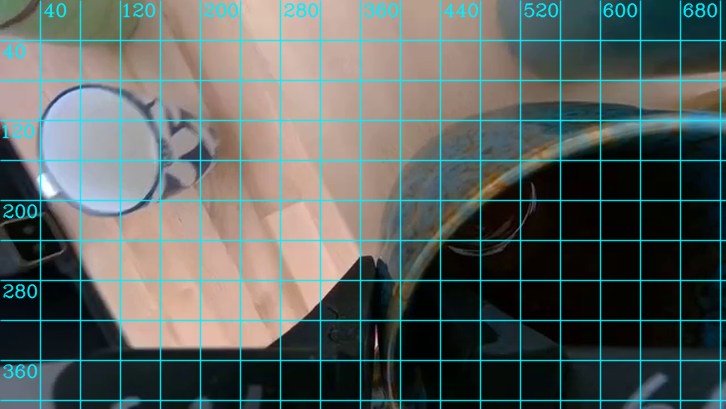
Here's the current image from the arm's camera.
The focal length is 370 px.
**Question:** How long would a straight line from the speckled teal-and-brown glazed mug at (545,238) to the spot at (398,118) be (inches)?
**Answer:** 3.5

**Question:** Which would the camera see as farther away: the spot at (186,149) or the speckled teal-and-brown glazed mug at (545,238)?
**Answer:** spot at (186,149)

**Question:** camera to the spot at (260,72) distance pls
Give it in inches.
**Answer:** 12.9

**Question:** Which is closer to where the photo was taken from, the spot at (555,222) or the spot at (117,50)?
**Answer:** spot at (555,222)

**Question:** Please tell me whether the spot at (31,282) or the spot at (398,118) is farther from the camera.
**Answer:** spot at (31,282)

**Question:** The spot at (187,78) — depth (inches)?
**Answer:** 13.2

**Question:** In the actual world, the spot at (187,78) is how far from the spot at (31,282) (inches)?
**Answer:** 10.8

